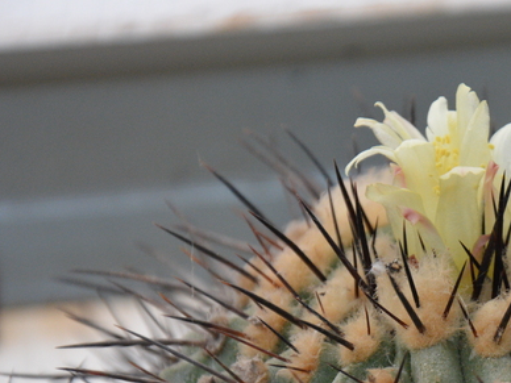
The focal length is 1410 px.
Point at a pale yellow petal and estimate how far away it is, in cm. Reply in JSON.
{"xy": [458, 209], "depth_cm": 23.9}
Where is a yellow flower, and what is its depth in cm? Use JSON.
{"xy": [451, 174], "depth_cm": 23.3}
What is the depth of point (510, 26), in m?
0.50
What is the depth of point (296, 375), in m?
0.23
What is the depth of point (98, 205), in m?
0.52
